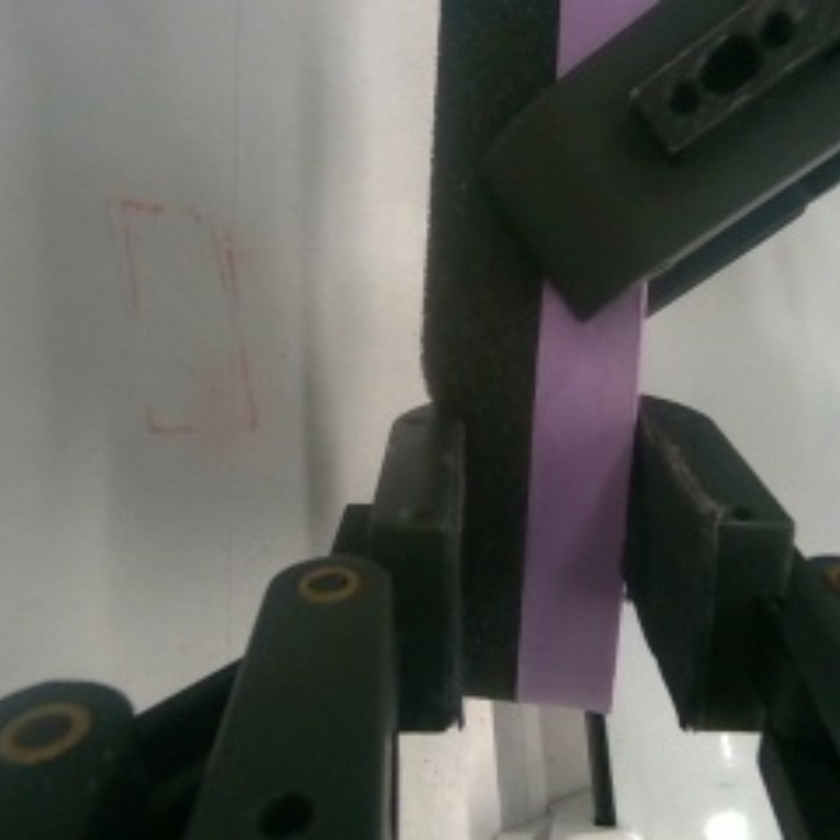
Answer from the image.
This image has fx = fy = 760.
Question: What length does the faint red outlined box have (m)? Round it.
Answer: 0.05m.

Question: Say the depth of the faint red outlined box. Give it in m. Round it.
Answer: 0.15m.

Question: For the log: distance between the eraser @ x=579, y=435 and the faint red outlined box @ x=194, y=316 (m)? Round it.
Answer: 0.09m.

Question: Range to the eraser (m)? Round it.
Answer: 0.09m.

